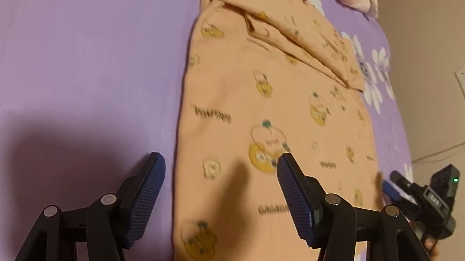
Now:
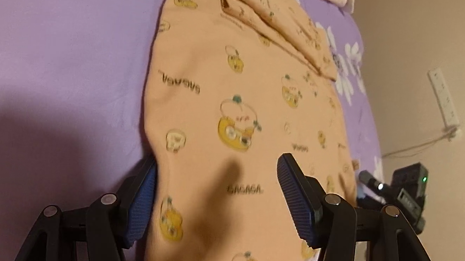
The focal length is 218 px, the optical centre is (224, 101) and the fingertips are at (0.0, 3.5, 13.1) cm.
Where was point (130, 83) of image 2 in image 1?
[165, 118]
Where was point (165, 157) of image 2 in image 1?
[201, 183]
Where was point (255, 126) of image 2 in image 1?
[284, 148]
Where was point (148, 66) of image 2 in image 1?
[181, 101]
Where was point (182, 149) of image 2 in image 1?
[218, 176]
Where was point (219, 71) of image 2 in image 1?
[249, 98]
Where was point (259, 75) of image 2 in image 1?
[287, 96]
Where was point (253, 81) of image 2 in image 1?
[281, 104]
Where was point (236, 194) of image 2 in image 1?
[266, 214]
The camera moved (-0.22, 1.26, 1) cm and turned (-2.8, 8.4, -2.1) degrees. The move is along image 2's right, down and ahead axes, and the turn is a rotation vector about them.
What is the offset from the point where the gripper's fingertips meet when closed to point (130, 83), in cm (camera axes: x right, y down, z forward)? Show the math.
In image 1: (165, 118)
Lens distortion: too large to triangulate
Depth ≈ 11.6 cm
Right of the camera ≈ -5.3 cm
Down from the camera ≈ -1.0 cm
From the fingertips = (right, down, depth) - fingertips = (-5.3, -1.0, 11.6) - (0.0, 3.5, 13.1) = (-5.3, -4.5, -1.5) cm
Between the fingers? no
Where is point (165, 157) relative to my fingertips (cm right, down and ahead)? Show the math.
In image 1: (201, 183)
Lens distortion: too large to triangulate
Depth ≈ 11.1 cm
Right of the camera ≈ -3.2 cm
Down from the camera ≈ 3.0 cm
From the fingertips = (right, down, depth) - fingertips = (-3.2, 3.0, 11.1) - (0.0, 3.5, 13.1) = (-3.2, -0.5, -2.0) cm
Between the fingers? maybe
